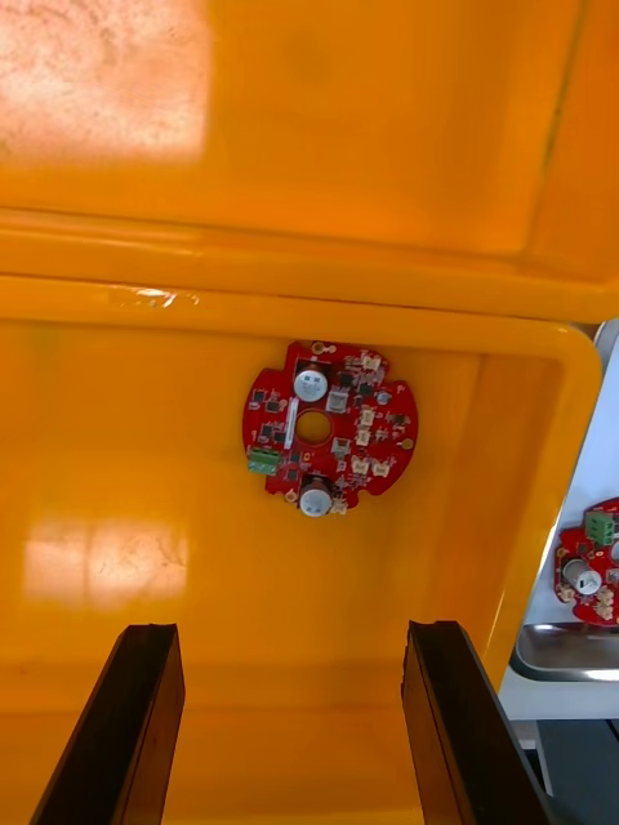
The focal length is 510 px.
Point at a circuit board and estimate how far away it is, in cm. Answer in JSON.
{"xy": [373, 431], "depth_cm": 26.4}
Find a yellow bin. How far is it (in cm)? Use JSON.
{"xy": [168, 210], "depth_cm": 23.0}
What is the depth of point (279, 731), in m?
0.329
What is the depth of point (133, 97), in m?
0.214
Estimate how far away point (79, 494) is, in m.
0.273
